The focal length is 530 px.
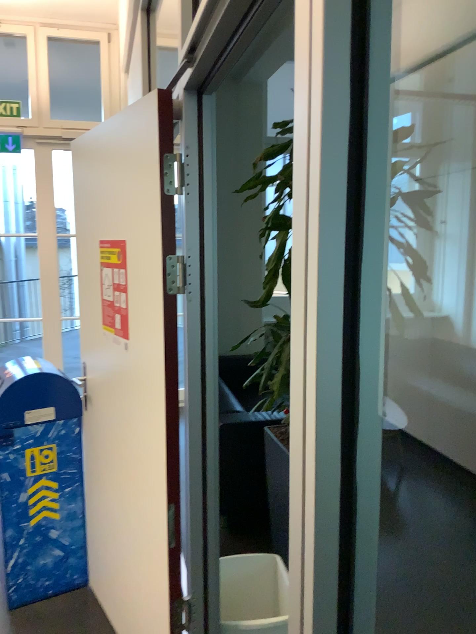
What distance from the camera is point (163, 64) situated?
3.38 metres

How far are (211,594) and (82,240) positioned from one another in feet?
4.75

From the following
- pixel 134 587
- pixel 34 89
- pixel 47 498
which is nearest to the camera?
pixel 134 587

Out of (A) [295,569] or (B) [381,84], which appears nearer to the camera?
(B) [381,84]

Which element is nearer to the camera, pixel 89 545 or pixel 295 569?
pixel 295 569

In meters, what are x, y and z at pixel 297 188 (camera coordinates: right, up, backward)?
(0.08, 0.16, -0.67)

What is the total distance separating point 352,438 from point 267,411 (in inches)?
81.3

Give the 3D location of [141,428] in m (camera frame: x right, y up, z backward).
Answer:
(-0.33, -0.40, -1.79)

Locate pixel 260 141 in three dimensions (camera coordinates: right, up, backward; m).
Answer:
(0.20, 1.42, -4.42)

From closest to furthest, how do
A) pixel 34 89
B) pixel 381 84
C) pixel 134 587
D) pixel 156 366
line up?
1. pixel 381 84
2. pixel 156 366
3. pixel 134 587
4. pixel 34 89

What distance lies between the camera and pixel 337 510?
655 millimetres

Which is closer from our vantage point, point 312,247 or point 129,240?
point 312,247

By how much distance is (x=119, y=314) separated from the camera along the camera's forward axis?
185 cm

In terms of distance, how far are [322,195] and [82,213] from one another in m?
1.78

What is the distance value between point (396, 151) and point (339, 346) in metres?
2.03

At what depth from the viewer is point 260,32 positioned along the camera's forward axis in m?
1.08

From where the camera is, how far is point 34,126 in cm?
464

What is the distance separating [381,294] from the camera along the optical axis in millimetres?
646

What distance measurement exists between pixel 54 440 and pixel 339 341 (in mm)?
2076

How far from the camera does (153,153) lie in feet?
5.25

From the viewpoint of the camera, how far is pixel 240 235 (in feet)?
15.8

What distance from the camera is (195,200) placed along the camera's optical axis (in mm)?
1560

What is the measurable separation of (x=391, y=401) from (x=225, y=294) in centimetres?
195
